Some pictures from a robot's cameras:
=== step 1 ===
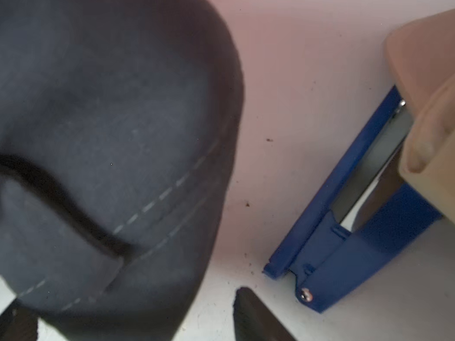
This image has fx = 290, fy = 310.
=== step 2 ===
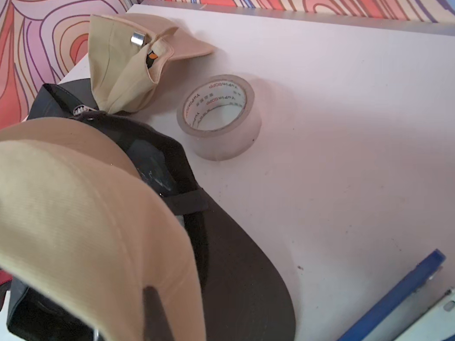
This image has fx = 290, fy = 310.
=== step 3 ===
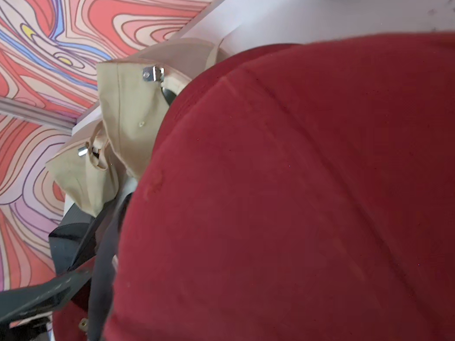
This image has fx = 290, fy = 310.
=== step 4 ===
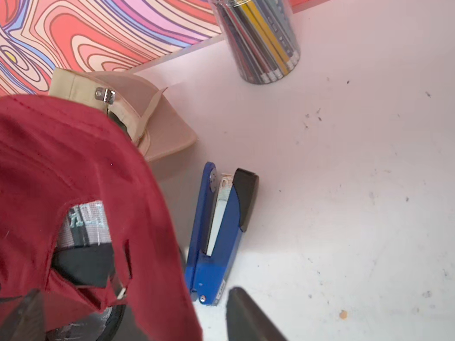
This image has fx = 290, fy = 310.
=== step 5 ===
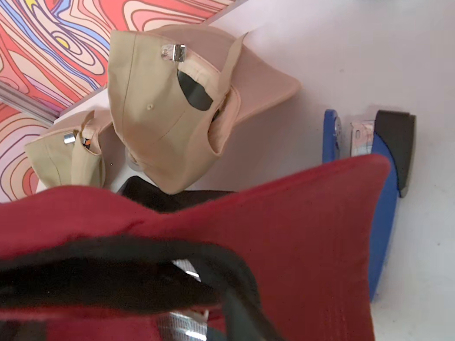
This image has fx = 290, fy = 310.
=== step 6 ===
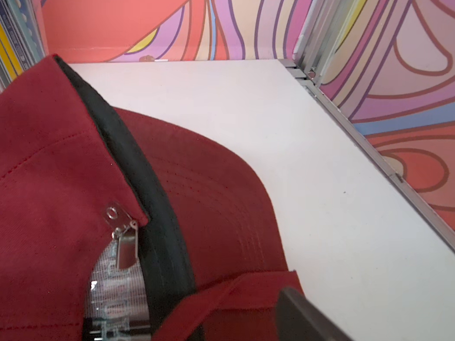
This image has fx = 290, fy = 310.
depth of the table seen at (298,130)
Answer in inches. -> 13.6 in, roughly.
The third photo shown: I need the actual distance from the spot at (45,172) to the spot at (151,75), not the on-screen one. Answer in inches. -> Around 23.2 in, point to point.
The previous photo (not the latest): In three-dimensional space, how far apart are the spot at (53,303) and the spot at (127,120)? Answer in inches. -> My estimate is 13.4 in.
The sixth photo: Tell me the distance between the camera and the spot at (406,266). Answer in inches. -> The camera is 10.2 in from the spot at (406,266).
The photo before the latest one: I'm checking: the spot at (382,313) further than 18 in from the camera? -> No.
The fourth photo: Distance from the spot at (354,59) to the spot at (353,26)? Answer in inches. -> Somewhere around 2.1 in.
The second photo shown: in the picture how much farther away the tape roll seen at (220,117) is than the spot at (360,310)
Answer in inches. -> 5.5 in.
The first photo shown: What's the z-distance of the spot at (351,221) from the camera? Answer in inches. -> The camera is 7.9 in from the spot at (351,221).
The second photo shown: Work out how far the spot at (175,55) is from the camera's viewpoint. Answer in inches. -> Depth: 16.4 in.
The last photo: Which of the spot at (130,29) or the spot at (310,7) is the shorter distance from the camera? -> The spot at (130,29), it seems.
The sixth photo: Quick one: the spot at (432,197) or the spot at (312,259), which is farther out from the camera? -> Probably the spot at (432,197).
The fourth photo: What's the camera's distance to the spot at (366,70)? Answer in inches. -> 16.2 in, roughly.
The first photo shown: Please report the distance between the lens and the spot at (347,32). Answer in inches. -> Its depth is about 11.0 in.
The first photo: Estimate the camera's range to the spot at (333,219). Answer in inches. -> Around 7.9 in.
